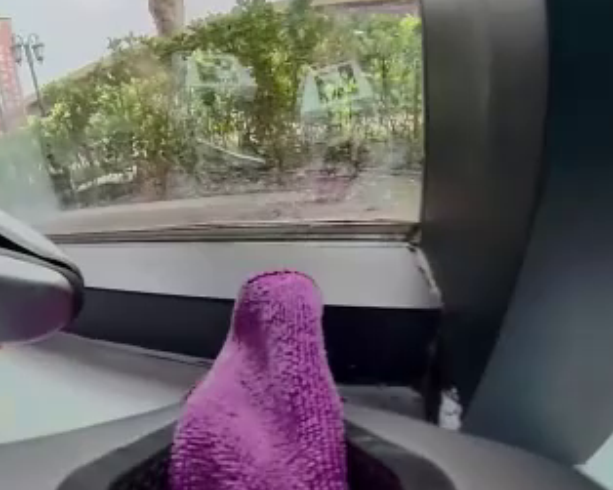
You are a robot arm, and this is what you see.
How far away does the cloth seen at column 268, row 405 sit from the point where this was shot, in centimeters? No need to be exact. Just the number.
7
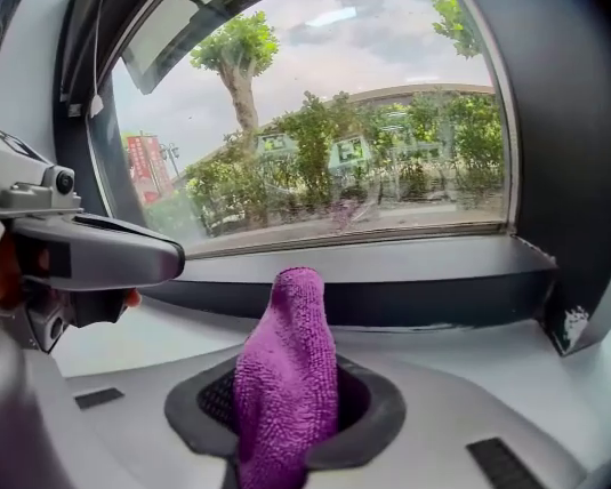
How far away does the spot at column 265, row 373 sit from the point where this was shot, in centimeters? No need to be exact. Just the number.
6
